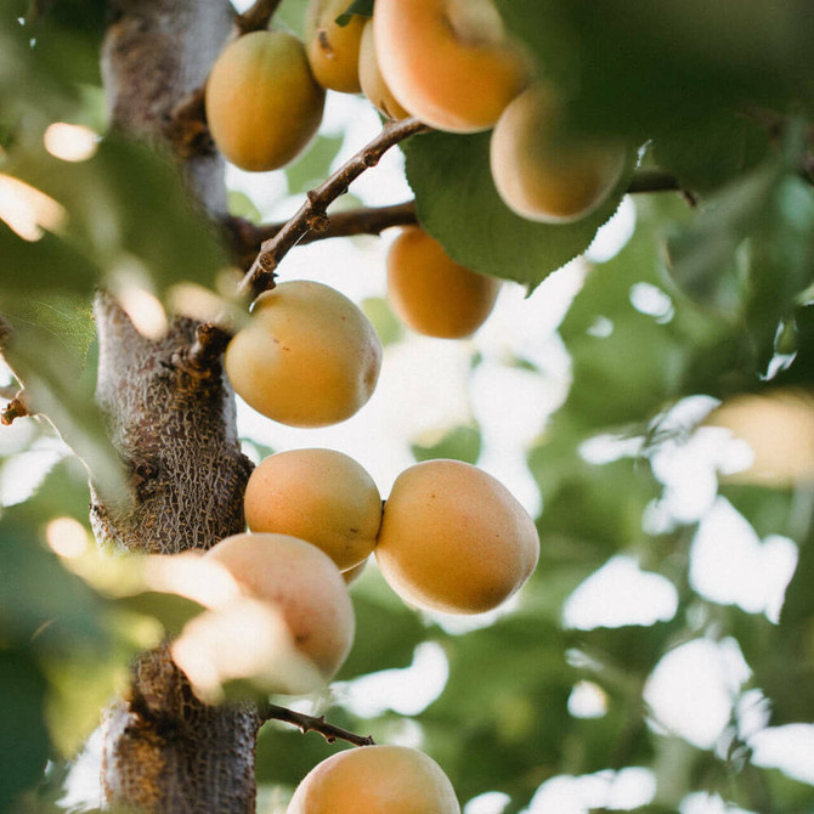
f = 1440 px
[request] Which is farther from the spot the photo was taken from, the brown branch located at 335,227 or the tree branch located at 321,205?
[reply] The brown branch.
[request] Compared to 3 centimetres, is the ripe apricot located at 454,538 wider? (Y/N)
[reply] Y.
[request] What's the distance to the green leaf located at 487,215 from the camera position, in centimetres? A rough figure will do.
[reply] Approximately 44 centimetres.
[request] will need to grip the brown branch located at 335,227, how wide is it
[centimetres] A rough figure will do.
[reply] Approximately 1 centimetre.
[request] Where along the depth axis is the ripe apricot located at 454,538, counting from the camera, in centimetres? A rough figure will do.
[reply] Approximately 41 centimetres.
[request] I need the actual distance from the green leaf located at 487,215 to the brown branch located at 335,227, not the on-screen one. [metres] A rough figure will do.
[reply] Approximately 0.08 metres.
